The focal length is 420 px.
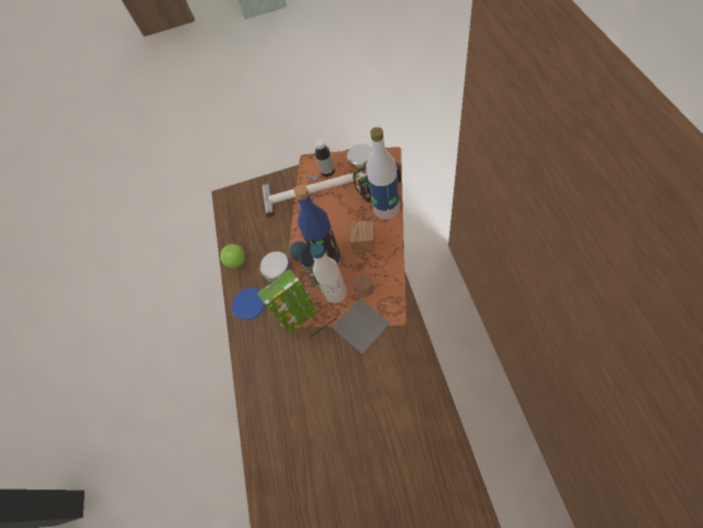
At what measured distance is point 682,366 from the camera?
71.3 centimetres

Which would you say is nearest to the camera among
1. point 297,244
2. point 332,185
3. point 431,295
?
point 297,244

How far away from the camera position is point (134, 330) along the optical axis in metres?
2.154

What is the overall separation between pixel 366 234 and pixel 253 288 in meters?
0.348

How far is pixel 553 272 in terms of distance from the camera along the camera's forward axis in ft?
3.534

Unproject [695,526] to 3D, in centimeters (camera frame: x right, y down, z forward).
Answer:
(65.9, 50.1, 80.9)

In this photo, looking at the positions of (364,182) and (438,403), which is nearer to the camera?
(438,403)

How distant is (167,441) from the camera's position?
1862 millimetres

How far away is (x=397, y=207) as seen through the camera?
3.934 ft

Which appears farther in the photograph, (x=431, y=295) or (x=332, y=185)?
(x=431, y=295)

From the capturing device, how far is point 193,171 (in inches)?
103.69

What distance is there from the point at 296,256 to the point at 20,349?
6.386 feet

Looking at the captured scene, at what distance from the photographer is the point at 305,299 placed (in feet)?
3.366

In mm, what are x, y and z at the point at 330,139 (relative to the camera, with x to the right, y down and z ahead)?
(-131, -764, 2590)

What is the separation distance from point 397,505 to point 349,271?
0.565 m

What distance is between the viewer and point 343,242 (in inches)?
47.42

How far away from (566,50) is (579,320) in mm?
602
